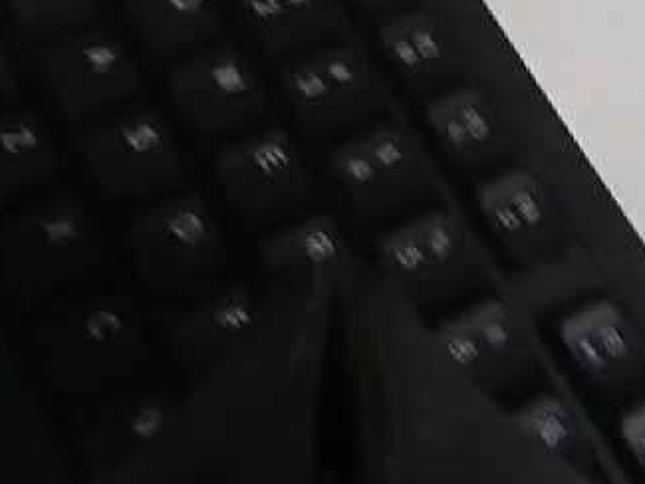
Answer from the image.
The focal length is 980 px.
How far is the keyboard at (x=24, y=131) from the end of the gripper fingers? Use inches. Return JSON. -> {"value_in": 3.2}
